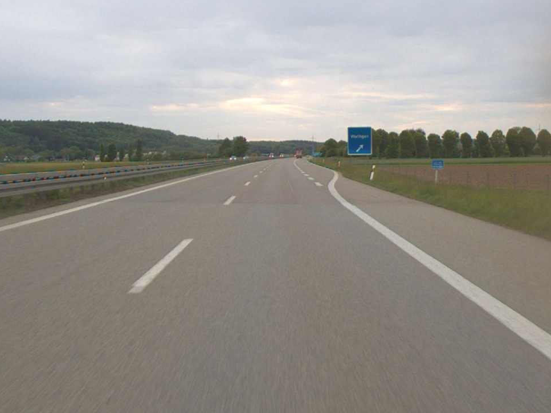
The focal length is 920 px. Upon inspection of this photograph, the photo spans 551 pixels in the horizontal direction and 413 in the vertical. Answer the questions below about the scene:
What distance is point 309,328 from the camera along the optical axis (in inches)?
323

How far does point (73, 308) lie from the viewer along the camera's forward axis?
914 cm

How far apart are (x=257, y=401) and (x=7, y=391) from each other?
63.9 inches

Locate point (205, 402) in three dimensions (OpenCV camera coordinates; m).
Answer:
(-0.43, 1.16, 5.80)

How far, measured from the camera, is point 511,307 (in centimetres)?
937

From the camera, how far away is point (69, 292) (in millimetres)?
10219

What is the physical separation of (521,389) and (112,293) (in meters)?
5.27

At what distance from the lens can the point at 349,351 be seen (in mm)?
7225

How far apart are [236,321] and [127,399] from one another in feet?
9.10

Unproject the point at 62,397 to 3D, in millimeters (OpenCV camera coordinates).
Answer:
(-1333, 1135, 5866)

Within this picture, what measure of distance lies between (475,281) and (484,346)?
12.5ft

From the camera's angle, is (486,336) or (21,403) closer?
(21,403)

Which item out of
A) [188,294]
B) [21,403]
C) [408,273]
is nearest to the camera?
[21,403]

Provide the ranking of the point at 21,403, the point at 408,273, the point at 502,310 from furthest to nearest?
the point at 408,273 > the point at 502,310 > the point at 21,403

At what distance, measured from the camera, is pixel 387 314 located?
8906mm

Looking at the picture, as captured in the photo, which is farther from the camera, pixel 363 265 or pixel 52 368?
pixel 363 265

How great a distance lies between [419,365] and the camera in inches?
267

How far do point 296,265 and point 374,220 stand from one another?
30.6 ft

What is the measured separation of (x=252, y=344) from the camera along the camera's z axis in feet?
24.7

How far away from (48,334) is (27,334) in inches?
7.0

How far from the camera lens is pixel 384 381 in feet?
20.7

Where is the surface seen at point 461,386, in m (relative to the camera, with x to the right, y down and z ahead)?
(1.24, 1.14, 6.18)

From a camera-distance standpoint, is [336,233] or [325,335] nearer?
[325,335]
